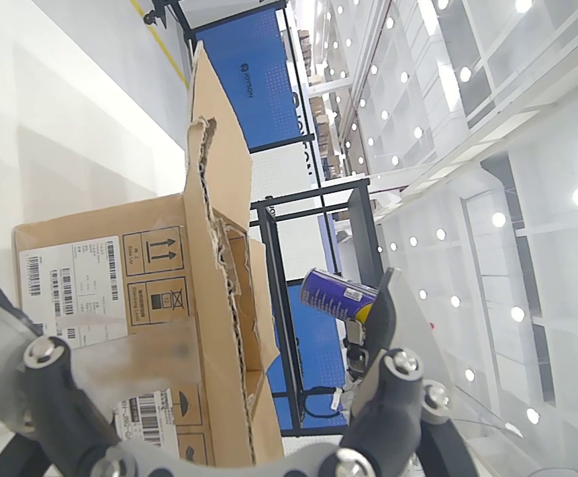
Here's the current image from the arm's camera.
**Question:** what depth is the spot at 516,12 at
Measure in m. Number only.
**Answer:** 3.911

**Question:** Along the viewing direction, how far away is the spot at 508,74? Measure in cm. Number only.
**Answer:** 420.4

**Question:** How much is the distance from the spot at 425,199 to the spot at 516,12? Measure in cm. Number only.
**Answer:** 277.1

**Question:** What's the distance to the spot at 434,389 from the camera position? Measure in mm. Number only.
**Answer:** 89

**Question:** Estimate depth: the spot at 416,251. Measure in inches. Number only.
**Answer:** 241.7

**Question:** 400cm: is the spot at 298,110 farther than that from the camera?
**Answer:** no

